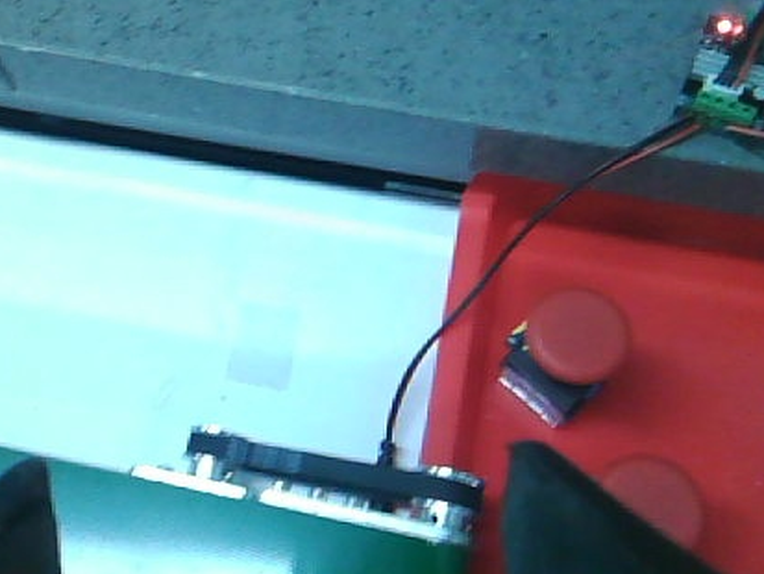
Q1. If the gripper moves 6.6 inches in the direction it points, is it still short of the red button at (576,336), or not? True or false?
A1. True.

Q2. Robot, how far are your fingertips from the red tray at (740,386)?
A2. 35.3 centimeters.

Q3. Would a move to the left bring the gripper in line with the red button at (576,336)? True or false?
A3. False.

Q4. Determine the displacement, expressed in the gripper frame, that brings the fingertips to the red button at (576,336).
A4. 11.0 centimeters right / 7.1 centimeters down / 21.5 centimeters forward.

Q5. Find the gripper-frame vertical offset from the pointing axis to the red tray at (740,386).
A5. 11.7 centimeters down.

